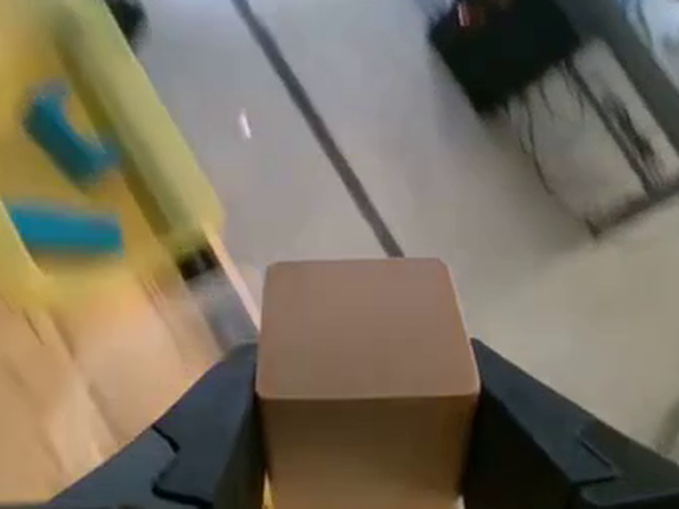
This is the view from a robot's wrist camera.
- camera-nearest of the point at <368, 216> and the tan cube at <362, 384>: the tan cube at <362, 384>
- the point at <292, 166> depth: 195 centimeters
- distance from the tan cube at <362, 384> to the point at <518, 110>: 324 centimeters
